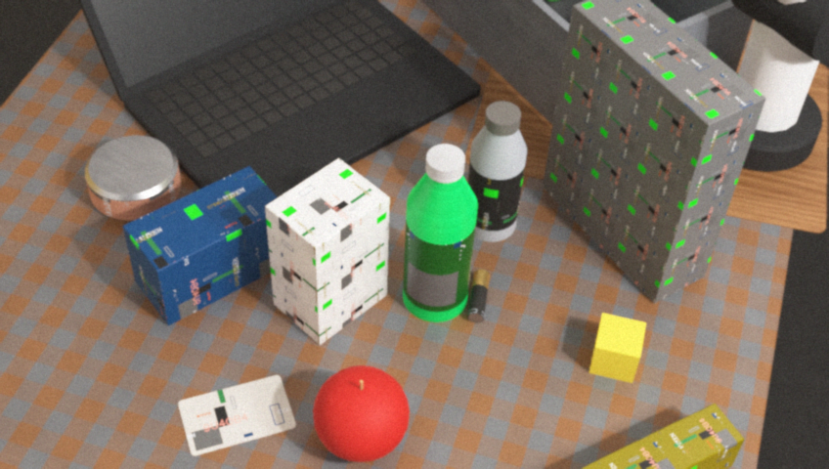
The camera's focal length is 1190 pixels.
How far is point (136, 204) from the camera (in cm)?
108.1
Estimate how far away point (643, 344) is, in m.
1.029
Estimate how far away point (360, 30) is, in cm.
127.3
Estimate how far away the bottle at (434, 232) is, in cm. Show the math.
Actual size ≈ 5.5 cm
Endpoints: (406, 231), (473, 235)
Size in the image = √((473 - 406)² + (235 - 231)²) = 67 px
Distance from the camera = focal length × actual size / size in the image = 1190 × 5.5 / 67 = 97.7 cm
